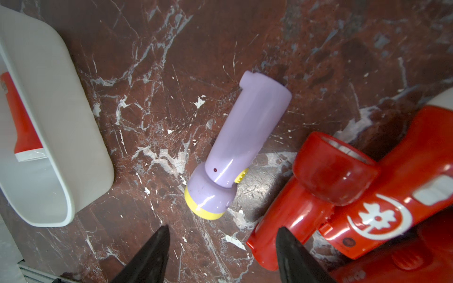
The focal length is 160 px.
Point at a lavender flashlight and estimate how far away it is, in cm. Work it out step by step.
Pixel: (263, 100)
Opposite edges: (200, 217), (271, 78)
Apparent span = √((271 − 200)² + (217 − 78)²) = 156 px
Real span ≈ 12.1 cm
Distance = focal length × real span ÷ apparent span = 160 × 12.1 ÷ 156 = 12.4 cm
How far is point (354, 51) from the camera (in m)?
0.114
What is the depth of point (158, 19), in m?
0.157
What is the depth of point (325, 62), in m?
0.121
